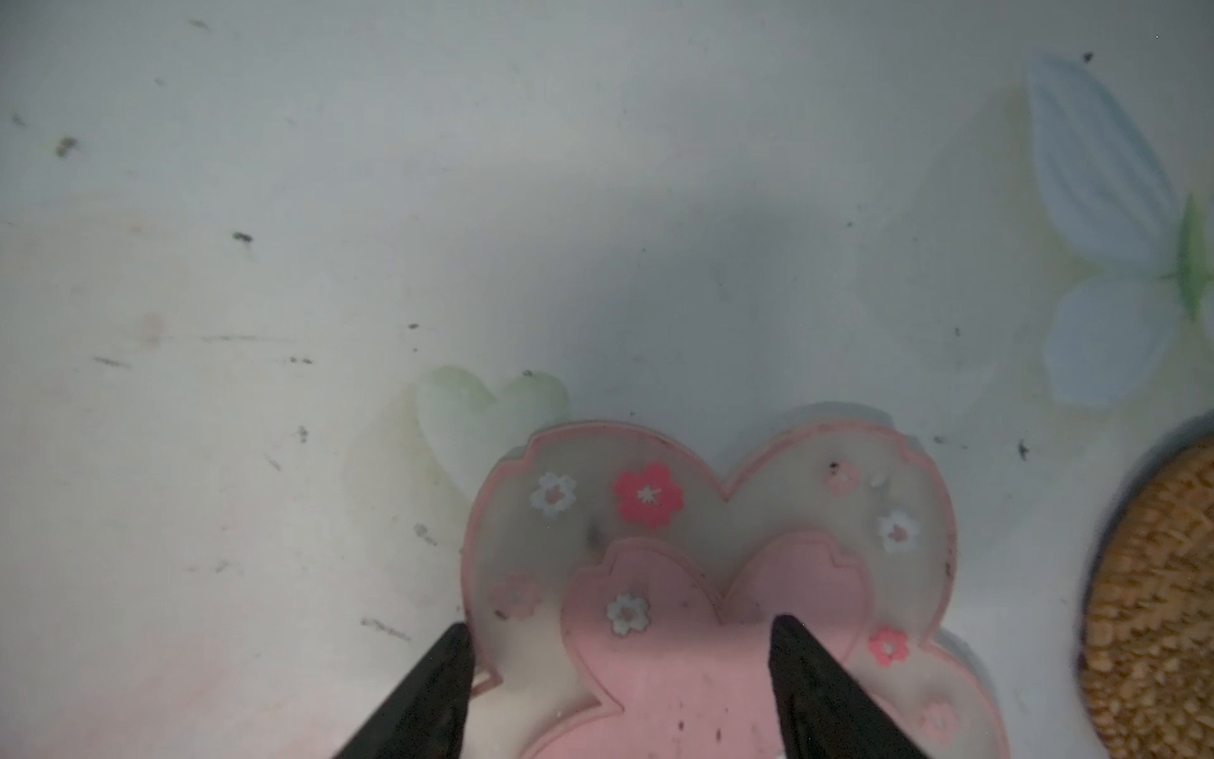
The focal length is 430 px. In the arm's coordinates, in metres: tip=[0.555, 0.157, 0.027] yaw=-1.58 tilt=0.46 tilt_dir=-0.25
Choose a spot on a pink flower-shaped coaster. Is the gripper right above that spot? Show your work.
Pink flower-shaped coaster: at (634, 565)
Spot straight below the gripper: (610, 616)
Offset right in the image ≈ 0.005 m
Offset up in the image ≈ 0.011 m
Image right, in the arm's axes = (cos(yaw), sin(yaw)) = (cos(-1.58), sin(-1.58)) = (-0.009, -1.000)
Image up, in the arm's axes = (-sin(yaw), cos(yaw)) = (1.000, -0.009)
Move = offset right × image right + offset up × image up = 0.005 × (-0.009, -1.000) + 0.011 × (1.000, -0.009) = (0.011, -0.005) m
Goal = tip + move = (0.555, 0.157) + (0.011, -0.005) = (0.566, 0.152) m
Length of the move = √(0.011² + (-0.005)²) = 0.012 m
Lined up (within 0.02 m)? 0.012 < 0.02, so yes
